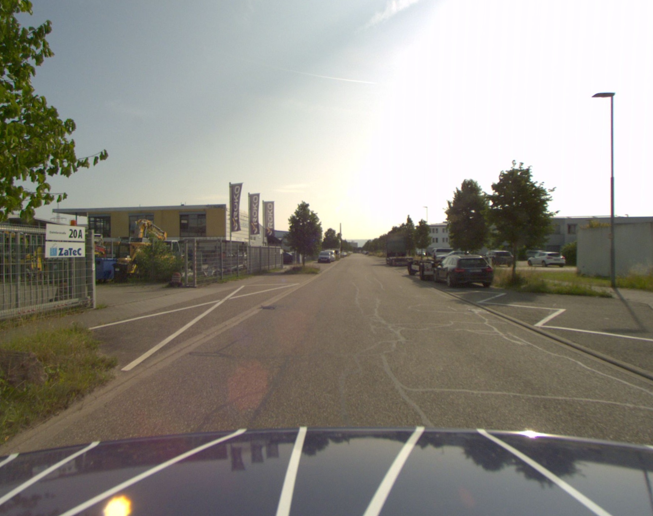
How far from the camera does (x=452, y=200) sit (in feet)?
77.0

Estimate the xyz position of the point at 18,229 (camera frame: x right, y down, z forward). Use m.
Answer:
(-2.87, -0.27, 3.02)

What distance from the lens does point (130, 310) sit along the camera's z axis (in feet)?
31.8

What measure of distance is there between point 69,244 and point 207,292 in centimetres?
653

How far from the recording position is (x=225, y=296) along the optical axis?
1304 cm

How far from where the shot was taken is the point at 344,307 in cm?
1115

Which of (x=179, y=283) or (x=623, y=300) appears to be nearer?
(x=623, y=300)

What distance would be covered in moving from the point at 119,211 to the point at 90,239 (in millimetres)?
43706

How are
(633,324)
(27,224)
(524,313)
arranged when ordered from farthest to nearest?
(524,313) > (633,324) > (27,224)

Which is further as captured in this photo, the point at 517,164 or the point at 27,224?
the point at 517,164

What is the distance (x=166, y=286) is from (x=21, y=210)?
12117mm

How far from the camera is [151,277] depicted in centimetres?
1852

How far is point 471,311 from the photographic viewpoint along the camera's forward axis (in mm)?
10885

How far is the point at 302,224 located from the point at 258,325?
2034cm

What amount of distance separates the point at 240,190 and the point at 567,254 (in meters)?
37.8

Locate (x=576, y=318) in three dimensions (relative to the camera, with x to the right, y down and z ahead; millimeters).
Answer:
(6449, 1572, 9491)

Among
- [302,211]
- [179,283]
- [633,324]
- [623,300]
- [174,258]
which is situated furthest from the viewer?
[302,211]

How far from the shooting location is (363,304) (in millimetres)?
11732

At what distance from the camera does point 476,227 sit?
2210cm

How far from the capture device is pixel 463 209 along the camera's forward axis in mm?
22212

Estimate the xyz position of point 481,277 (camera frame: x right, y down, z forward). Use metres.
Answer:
(6.59, 0.82, 15.36)

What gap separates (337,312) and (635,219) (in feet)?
232
